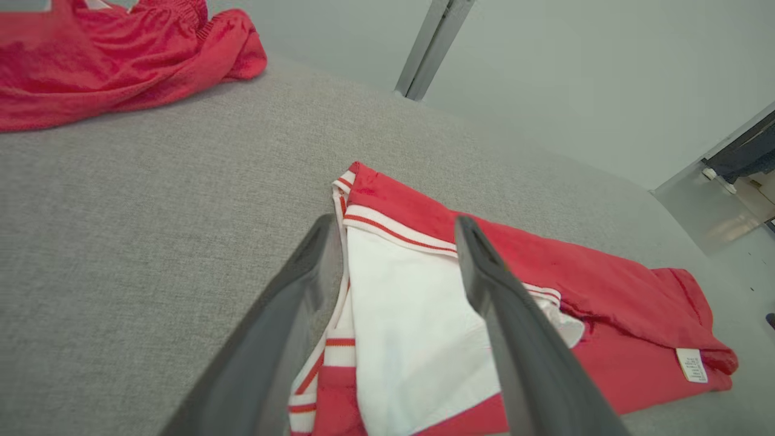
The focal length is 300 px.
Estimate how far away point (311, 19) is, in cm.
58.5
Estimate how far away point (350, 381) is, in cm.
14.5
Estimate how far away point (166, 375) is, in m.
0.134
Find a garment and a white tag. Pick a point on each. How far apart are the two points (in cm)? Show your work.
Garment: at (98, 58), depth ≈ 19.8 cm
White tag: at (690, 359), depth ≈ 26.8 cm
Offset across the image ≈ 56.0 cm
Depth offset = 26.8 − 19.8 = 7.0 cm
Distance = √(offset across the image² + depth offset²) = √(56.0² + 7.0²) = 56.4 cm
